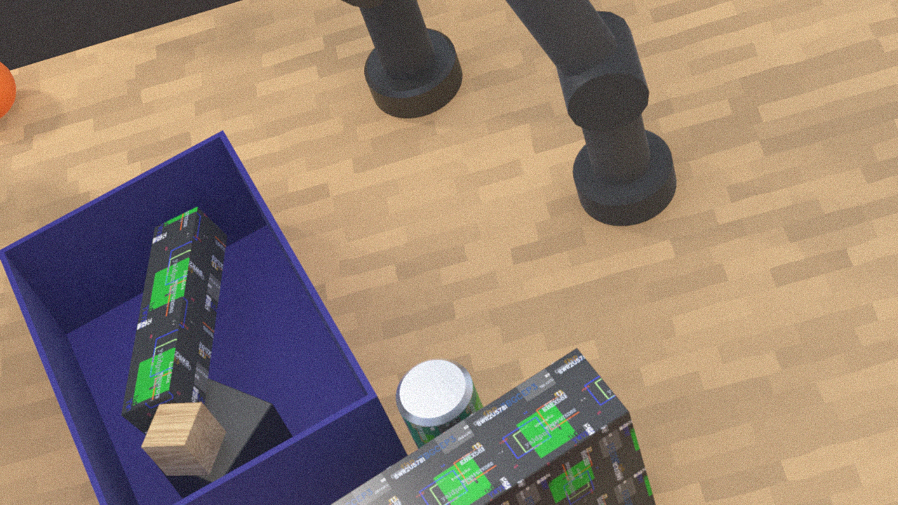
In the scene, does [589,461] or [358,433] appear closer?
[589,461]

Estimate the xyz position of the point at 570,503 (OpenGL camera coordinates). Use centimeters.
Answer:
(7.9, -16.2, -105.0)

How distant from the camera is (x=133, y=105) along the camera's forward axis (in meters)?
1.507

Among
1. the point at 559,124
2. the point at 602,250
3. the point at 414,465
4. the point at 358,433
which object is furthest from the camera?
the point at 559,124

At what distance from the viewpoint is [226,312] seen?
1.330 meters

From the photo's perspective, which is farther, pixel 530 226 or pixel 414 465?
pixel 530 226

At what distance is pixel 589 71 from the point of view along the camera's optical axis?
116.3 cm

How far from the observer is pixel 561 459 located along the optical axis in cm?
100.9

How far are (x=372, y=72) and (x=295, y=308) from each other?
230 mm

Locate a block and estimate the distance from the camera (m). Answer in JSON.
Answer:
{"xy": [184, 439], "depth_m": 1.115}

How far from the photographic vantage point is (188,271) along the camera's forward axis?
4.030ft

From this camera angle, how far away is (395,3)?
1.327m

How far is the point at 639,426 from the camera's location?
1.179 m

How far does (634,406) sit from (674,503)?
8.6 centimetres

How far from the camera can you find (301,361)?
128.2cm

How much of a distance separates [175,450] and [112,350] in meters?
0.238

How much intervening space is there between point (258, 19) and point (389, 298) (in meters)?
0.373

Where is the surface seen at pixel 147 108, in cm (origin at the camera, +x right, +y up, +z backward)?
(-27.9, 13.3, -150.0)
